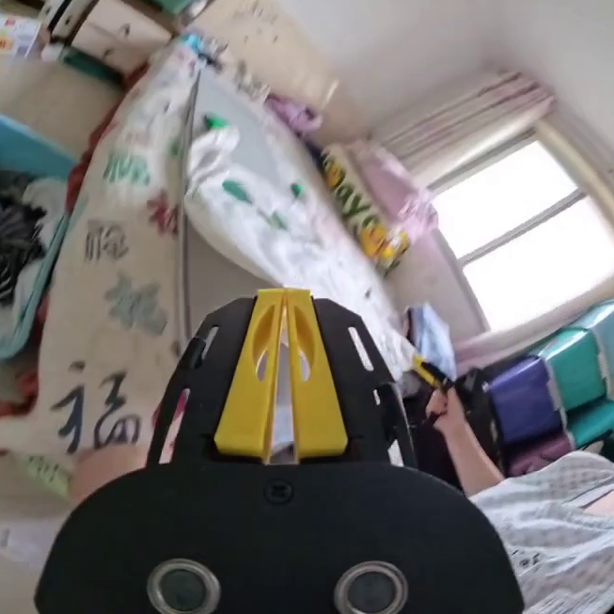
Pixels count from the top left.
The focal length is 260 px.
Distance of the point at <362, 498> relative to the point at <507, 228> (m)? 2.735
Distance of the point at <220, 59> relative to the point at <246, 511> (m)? 1.948
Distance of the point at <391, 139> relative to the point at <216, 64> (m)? 1.855
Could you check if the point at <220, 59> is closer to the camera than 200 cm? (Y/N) Y
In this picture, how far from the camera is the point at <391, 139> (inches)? 89.6
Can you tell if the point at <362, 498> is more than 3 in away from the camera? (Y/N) N
